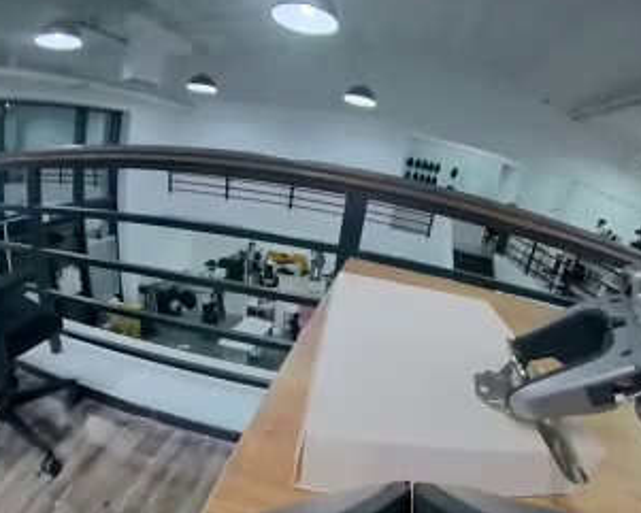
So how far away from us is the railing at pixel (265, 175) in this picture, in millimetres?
Maybe 956 mm.
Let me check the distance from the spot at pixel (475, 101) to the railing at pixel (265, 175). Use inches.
Approximately 227.1 in.
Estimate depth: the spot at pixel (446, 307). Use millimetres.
About 411 mm from the camera.
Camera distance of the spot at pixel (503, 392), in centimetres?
Its depth is about 21.2 cm.
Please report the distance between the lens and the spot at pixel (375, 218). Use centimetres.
684.4 cm or so.
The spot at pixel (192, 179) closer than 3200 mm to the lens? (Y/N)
N
